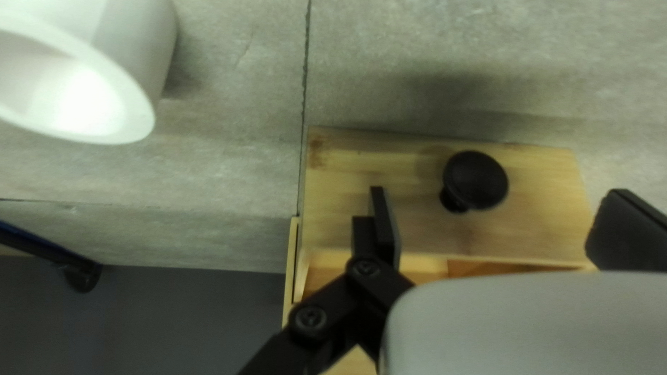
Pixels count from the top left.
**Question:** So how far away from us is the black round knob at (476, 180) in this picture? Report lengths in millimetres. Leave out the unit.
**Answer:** 161

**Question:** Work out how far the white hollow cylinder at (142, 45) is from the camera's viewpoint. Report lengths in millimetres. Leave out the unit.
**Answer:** 112

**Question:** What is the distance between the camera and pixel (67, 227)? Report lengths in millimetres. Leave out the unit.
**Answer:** 405

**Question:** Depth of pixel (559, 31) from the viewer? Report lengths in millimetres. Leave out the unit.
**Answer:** 135

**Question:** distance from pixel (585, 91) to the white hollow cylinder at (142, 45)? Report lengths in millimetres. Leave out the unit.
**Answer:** 179

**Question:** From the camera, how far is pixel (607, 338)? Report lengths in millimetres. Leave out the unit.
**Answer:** 67

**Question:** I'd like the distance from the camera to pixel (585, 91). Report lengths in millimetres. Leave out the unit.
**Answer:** 166

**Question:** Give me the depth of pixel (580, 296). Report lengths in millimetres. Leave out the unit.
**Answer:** 76

